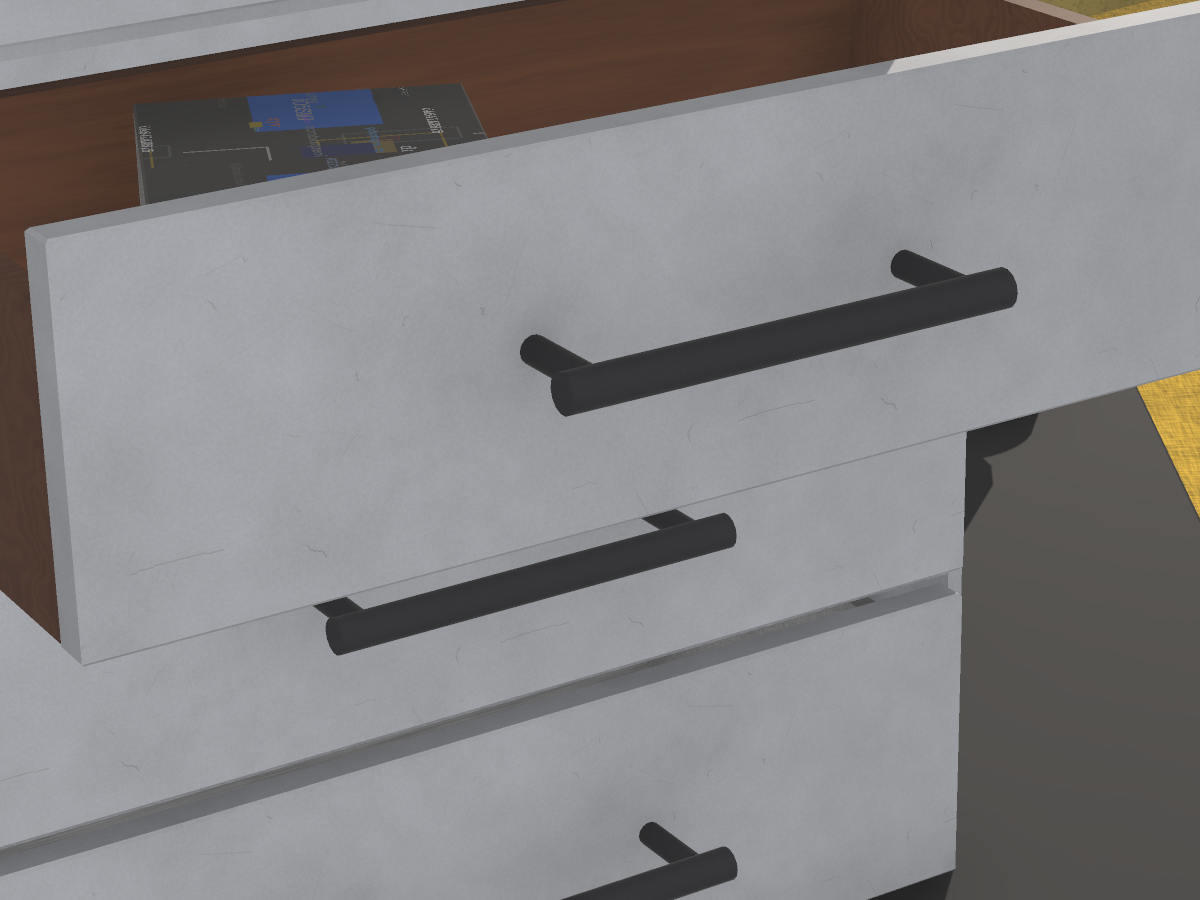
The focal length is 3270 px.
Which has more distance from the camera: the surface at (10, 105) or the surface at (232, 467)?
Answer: The surface at (10, 105)
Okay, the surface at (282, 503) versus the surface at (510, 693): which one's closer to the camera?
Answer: The surface at (282, 503)
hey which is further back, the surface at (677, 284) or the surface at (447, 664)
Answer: The surface at (447, 664)
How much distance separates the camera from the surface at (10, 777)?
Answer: About 911mm
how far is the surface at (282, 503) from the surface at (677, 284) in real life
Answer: About 117mm
